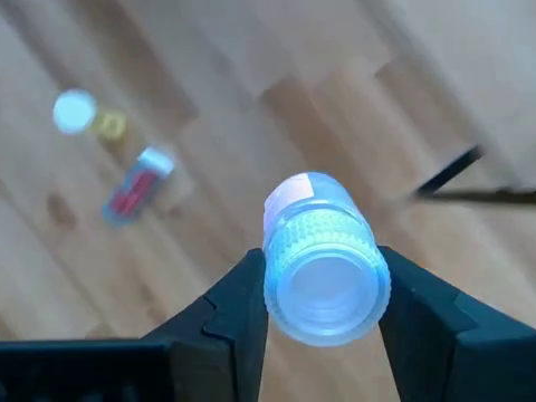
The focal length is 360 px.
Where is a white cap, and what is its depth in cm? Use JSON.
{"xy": [74, 107], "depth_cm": 25.1}
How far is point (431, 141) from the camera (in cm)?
31.3
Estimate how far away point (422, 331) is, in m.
0.07
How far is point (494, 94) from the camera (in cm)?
31.1
